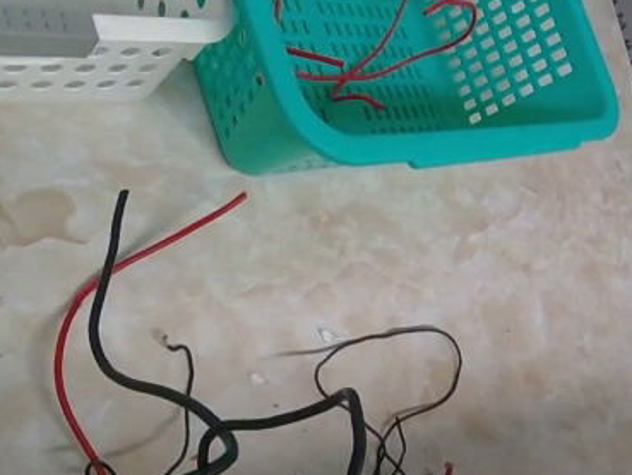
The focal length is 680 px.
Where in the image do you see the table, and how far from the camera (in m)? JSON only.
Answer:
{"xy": [523, 275], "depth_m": 0.484}

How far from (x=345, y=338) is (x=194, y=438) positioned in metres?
0.11

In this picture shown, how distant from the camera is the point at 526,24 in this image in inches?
17.69

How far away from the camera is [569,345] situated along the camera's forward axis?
0.49 m

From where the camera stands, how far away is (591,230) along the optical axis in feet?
1.82

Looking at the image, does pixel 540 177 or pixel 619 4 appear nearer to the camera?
pixel 540 177

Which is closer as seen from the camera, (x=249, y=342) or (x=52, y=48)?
(x=52, y=48)

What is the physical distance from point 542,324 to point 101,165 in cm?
32.0

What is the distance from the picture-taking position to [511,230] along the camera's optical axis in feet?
1.61

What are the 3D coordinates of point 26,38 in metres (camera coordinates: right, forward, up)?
(-0.100, 0.242, 0.068)

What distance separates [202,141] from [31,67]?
0.337ft

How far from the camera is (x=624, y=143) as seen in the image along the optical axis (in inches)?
24.96

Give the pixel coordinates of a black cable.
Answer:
(355, 467)

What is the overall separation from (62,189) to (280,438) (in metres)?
0.16

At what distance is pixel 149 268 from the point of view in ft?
1.07

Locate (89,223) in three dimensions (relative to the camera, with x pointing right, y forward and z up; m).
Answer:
(-0.104, 0.317, 0.006)

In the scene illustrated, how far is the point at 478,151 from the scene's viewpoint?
328mm

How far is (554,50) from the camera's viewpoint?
1.441 ft

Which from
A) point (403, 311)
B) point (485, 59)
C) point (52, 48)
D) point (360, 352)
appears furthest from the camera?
point (485, 59)
